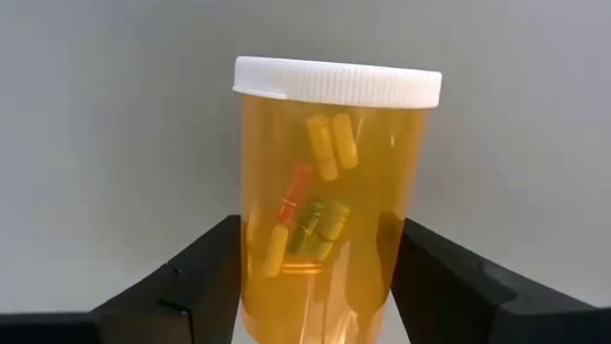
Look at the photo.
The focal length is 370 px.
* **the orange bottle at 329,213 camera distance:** 7.8 cm
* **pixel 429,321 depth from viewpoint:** 8.5 cm
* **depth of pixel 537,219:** 13.0 cm
